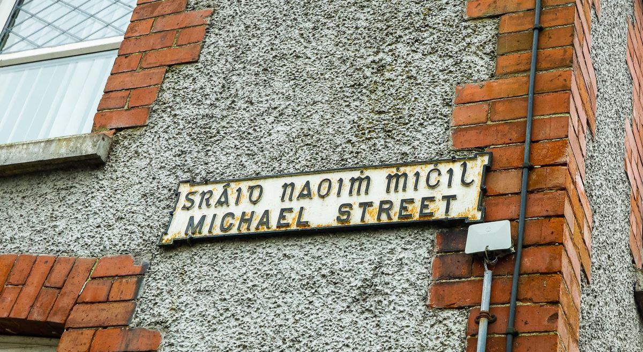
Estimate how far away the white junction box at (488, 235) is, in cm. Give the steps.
Edges: (466, 239), (511, 234)
True size ≈ 15.5 cm
Size in pixels = √((511 − 466)² + (239 − 234)²) = 45 px
Focal length ≈ 760 px
Depth = focal length × true size ÷ size in pixels = 760 × 15.5 ÷ 45 = 261.8 cm
